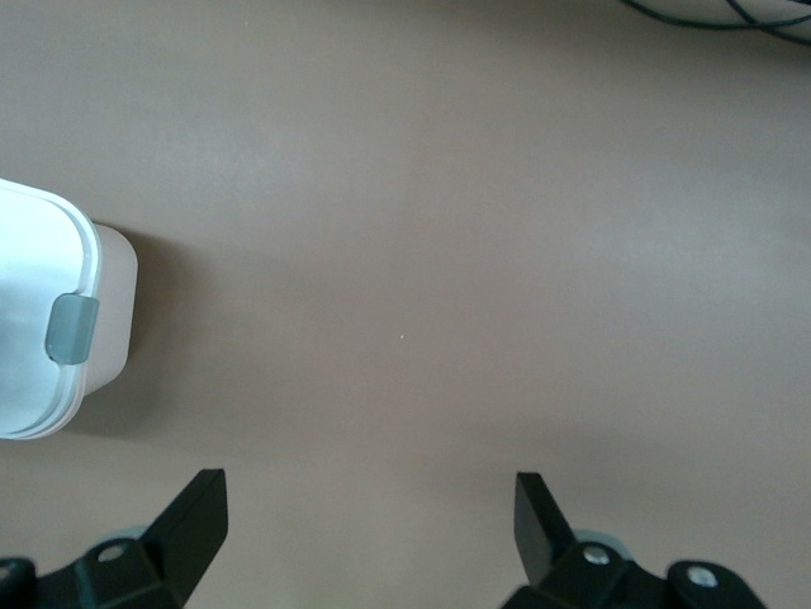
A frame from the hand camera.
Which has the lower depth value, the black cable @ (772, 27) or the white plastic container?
the white plastic container
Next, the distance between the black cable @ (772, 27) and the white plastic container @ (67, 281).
842 mm
